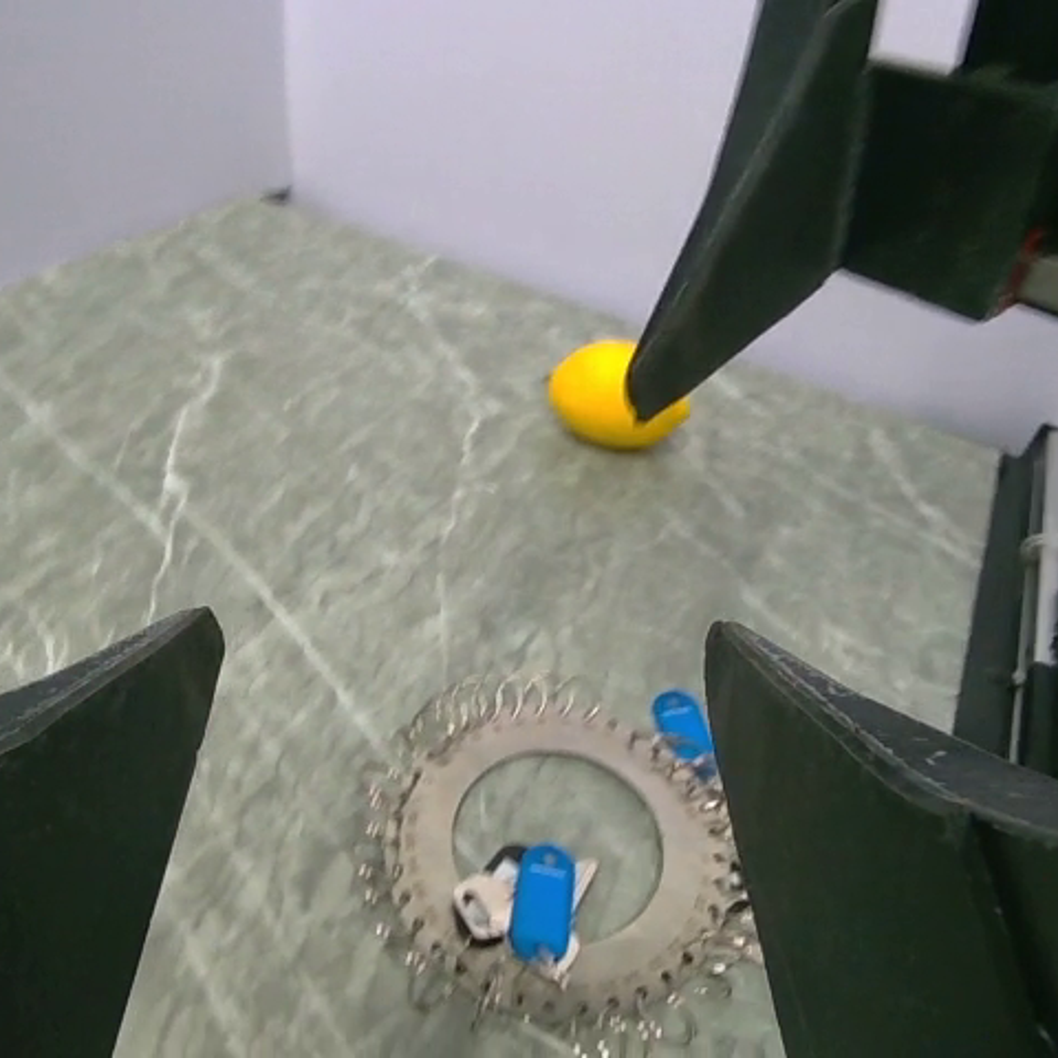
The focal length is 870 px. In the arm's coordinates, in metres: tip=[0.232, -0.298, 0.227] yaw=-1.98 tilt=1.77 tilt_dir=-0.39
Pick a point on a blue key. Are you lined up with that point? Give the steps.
Blue key: at (543, 915)
Going straight down, the gripper lands: below the picture
Error right in the picture ≈ 0.040 m
Error up in the picture ≈ 0.053 m
Picture right, in the arm's axes = (cos(yaw), sin(yaw)) = (cos(-1.98), sin(-1.98)) = (-0.398, -0.917)
Picture up, in the arm's axes = (-sin(yaw), cos(yaw)) = (0.917, -0.398)
Move = error right × picture right + error up × picture up = 0.040 × (-0.398, -0.917) + 0.053 × (0.917, -0.398) = (0.033, -0.058) m
Target = tip + move = (0.232, -0.298) + (0.033, -0.058) = (0.265, -0.356) m
Length of the move = √(0.033² + (-0.058)²) = 0.067 m
Lined up (within 0.02 m)? 0.067 ≥ 0.02, so no
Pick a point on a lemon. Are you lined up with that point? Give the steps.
Lemon: at (591, 406)
Going straight down, the gripper lands: below the picture
Error right in the picture ≈ 0.077 m
Error up in the picture ≈ 0.368 m
Picture right, in the arm's axes = (cos(yaw), sin(yaw)) = (cos(-1.98), sin(-1.98)) = (-0.398, -0.917)
Picture up, in the arm's axes = (-sin(yaw), cos(yaw)) = (0.917, -0.398)
Move = error right × picture right + error up × picture up = 0.077 × (-0.398, -0.917) + 0.368 × (0.917, -0.398) = (0.307, -0.217) m
Target = tip + move = (0.232, -0.298) + (0.307, -0.217) = (0.539, -0.515) m
Length of the move = √(0.307² + (-0.217)²) = 0.376 m
Lined up (within 0.02 m)? 0.376 ≥ 0.02, so no
